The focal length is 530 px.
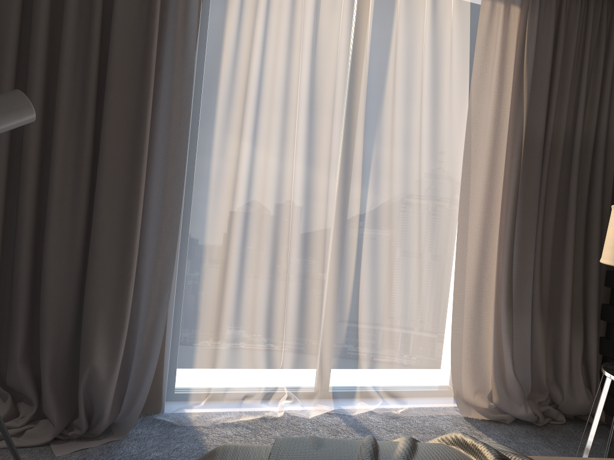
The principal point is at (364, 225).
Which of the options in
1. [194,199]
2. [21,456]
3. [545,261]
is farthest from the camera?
[545,261]

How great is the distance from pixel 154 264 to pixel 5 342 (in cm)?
68

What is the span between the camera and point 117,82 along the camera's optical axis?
228cm

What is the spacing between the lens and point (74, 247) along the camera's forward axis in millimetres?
2259

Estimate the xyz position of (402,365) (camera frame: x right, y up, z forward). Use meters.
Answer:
(0.21, -0.79, 2.95)

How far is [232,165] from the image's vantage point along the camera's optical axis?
2523mm

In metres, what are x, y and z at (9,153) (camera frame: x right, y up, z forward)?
(-1.50, 0.30, 2.22)

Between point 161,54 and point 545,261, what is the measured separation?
2.30m

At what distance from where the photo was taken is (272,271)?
2.64 m

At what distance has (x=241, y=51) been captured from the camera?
249 centimetres

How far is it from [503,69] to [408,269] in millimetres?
1230

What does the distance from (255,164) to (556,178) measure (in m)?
1.72

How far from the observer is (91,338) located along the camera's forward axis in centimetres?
221

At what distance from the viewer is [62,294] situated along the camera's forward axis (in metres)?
2.24

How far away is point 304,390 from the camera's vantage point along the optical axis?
2.73 m

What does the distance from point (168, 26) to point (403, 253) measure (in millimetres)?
1599

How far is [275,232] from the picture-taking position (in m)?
2.63

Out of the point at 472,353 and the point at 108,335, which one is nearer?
the point at 108,335

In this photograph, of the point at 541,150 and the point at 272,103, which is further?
the point at 541,150

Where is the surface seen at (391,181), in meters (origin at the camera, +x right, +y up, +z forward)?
(0.14, 0.23, 2.82)

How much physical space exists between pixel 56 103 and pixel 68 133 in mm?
130

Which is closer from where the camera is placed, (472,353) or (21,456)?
(21,456)

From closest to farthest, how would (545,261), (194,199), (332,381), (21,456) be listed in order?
1. (21,456)
2. (194,199)
3. (332,381)
4. (545,261)
